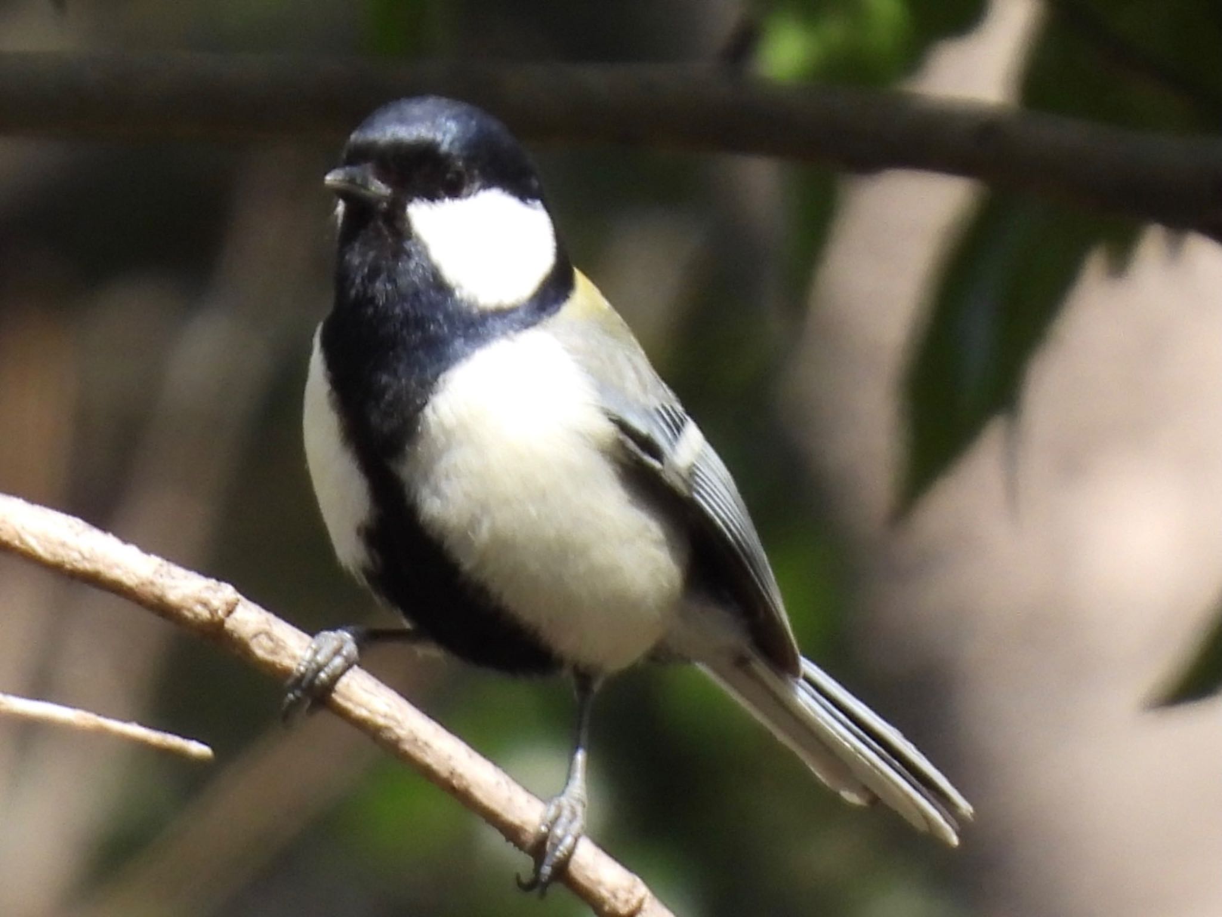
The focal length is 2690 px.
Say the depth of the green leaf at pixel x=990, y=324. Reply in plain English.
Measured from the camera, the green leaf at pixel x=990, y=324 is 34.4 cm away.
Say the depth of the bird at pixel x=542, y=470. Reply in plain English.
Measured from the camera, the bird at pixel x=542, y=470 is 36.1 cm away.
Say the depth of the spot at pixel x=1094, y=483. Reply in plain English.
Measured from the camera, the spot at pixel x=1094, y=483 is 47.0 cm away.
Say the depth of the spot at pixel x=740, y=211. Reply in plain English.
Measured from the camera, the spot at pixel x=740, y=211 is 52.6 cm away.
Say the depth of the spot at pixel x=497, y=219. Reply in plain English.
Measured from the camera, the spot at pixel x=497, y=219 is 37.7 cm away.
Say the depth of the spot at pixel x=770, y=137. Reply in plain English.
Measured from the camera, the spot at pixel x=770, y=137 is 36.2 cm away.
